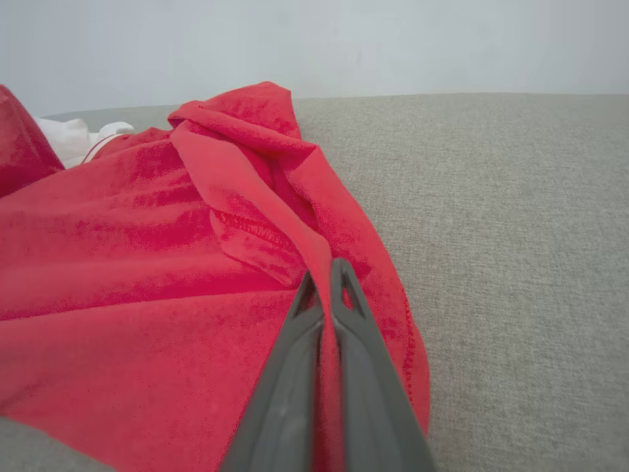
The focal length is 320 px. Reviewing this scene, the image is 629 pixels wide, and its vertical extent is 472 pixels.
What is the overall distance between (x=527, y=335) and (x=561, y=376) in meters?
0.019

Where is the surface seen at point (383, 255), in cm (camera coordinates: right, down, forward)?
(3.2, 0.9, 14.6)

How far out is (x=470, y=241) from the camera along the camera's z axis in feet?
0.530

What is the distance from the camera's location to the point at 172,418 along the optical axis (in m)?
0.123

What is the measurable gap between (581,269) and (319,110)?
259 mm

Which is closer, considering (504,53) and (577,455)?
(577,455)

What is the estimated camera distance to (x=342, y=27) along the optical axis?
0.451 meters

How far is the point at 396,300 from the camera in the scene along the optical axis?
0.131 m

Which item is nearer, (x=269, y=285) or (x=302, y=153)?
(x=269, y=285)

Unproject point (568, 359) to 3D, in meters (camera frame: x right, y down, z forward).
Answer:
(0.099, 0.048, 0.113)

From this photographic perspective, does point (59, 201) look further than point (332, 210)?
Yes

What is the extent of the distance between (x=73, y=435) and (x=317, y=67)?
50.2cm

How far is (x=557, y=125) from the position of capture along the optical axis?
234 millimetres

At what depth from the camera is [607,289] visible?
0.421ft

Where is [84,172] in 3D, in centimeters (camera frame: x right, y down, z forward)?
(-15.7, -4.3, 23.4)

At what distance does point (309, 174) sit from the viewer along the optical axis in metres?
0.192

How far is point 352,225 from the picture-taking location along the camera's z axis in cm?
15.6

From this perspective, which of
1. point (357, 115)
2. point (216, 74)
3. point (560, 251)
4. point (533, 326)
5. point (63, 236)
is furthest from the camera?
point (216, 74)

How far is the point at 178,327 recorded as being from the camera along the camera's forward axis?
0.147m

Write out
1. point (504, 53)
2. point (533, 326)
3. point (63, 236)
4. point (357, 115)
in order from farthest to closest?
1. point (504, 53)
2. point (357, 115)
3. point (63, 236)
4. point (533, 326)

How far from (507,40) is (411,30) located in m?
0.121

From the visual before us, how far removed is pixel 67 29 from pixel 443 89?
0.621 meters

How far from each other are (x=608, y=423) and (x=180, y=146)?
0.828 feet
